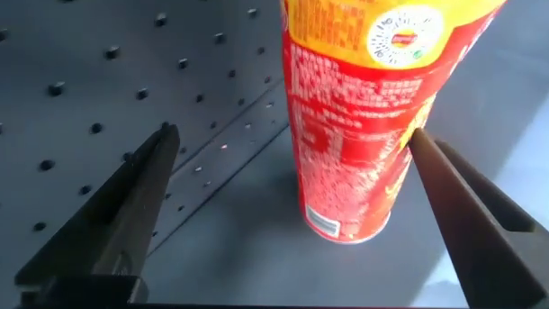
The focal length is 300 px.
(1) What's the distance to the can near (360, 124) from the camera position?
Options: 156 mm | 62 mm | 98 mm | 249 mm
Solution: 98 mm
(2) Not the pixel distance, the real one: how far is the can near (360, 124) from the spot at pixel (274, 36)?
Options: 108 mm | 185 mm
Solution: 108 mm
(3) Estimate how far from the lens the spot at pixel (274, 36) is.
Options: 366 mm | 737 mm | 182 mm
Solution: 182 mm
